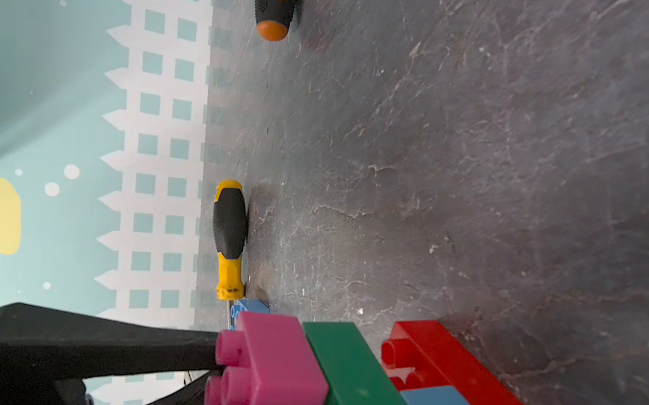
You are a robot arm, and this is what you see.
How much distance separates the camera from the surface at (424,85)?
Answer: around 174 mm
What distance separates the surface at (75,117) from the surface at (607,211)?
Answer: around 698 mm
How far does the camera sit from the surface at (373,112)?
Answer: around 207 mm
Depth estimate for the surface at (331,150), please.
Answer: around 246 mm
From this vantage point, how far off is the surface at (607,211)?
Answer: around 106 mm
Is the gap between the camera and the surface at (638,308) smaller than 210 mm? Return a boolean.
Answer: true
Taking 300 mm as the threshold, is the surface at (511,325) beyond it from the camera? Return a boolean.
Answer: false
